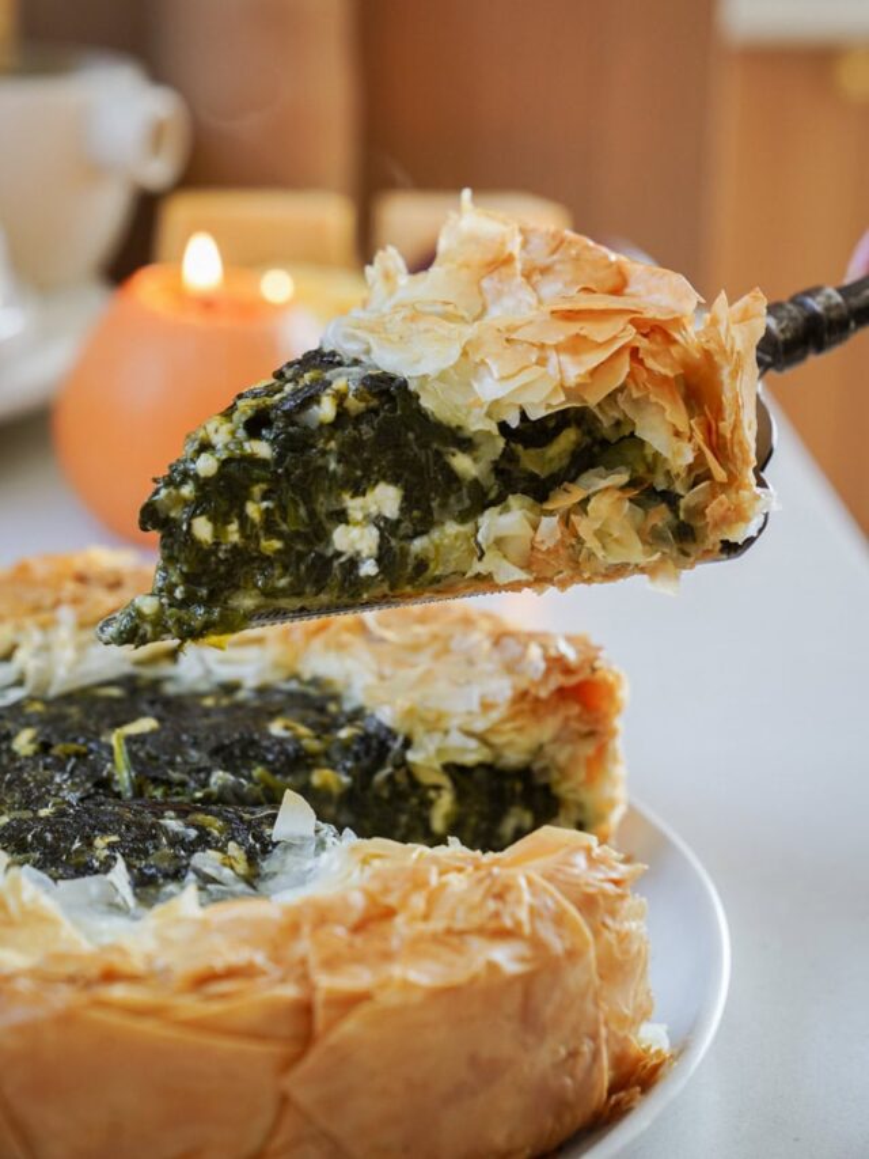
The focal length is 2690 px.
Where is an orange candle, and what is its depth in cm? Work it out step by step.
Location: (169, 372)
Opposite edges: (71, 481), (266, 272)
Size in pixels = √((266 − 71)² + (481 − 272)²) = 286 px
Physical size ≈ 7.5 cm
Depth = focal length × physical size ÷ size in pixels = 2690 × 7.5 ÷ 286 = 70.5 cm
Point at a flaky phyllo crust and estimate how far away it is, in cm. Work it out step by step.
Location: (568, 358)
Opposite edges: (389, 247), (751, 525)
Size in pixels = √((751 − 389)² + (525 − 247)²) = 456 px
Physical size ≈ 8.1 cm
Depth = focal length × physical size ÷ size in pixels = 2690 × 8.1 ÷ 456 = 47.8 cm
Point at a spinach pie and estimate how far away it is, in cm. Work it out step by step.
Location: (466, 443)
Opposite edges: (107, 622), (754, 351)
Size in pixels = √((754 − 107)² + (622 − 351)²) = 701 px
Physical size ≈ 12.4 cm
Depth = focal length × physical size ÷ size in pixels = 2690 × 12.4 ÷ 701 = 47.6 cm
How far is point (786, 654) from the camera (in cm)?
65.3
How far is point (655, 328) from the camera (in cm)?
47.3
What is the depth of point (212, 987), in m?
0.395
